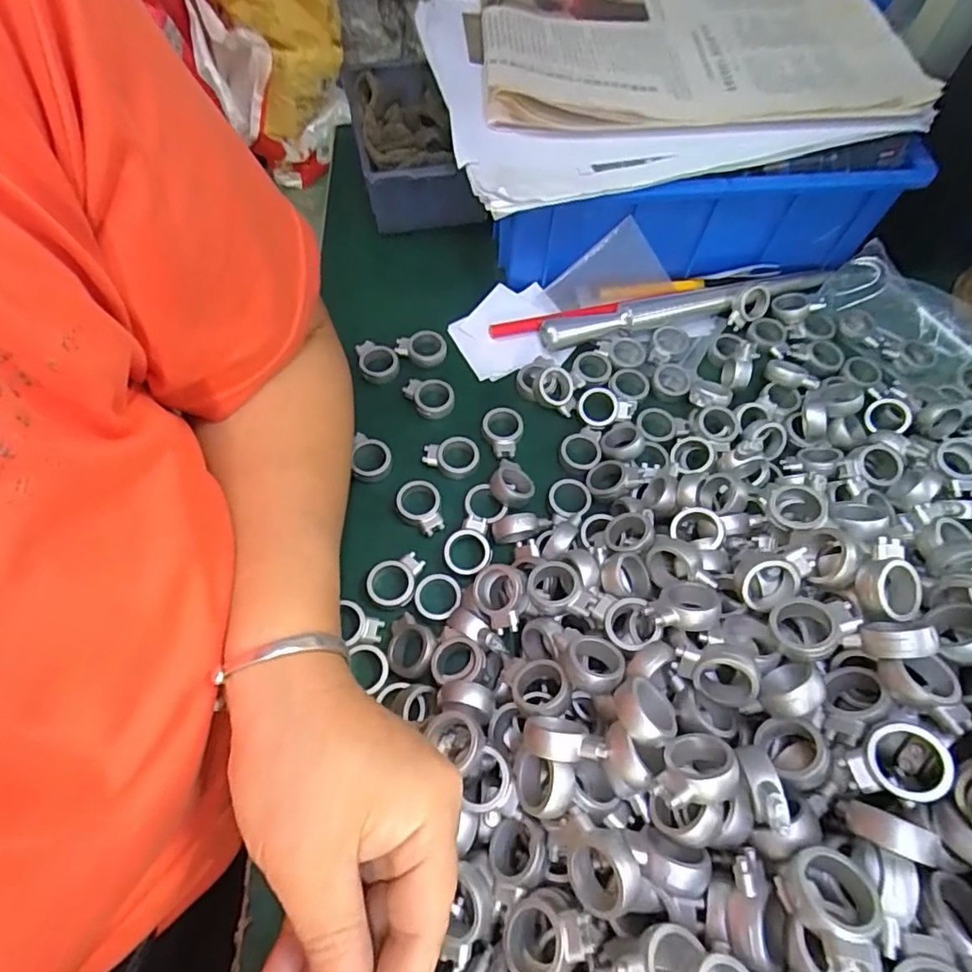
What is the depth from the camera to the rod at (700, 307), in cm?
40.6
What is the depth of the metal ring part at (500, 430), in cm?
35.9
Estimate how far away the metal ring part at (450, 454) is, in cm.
34.9
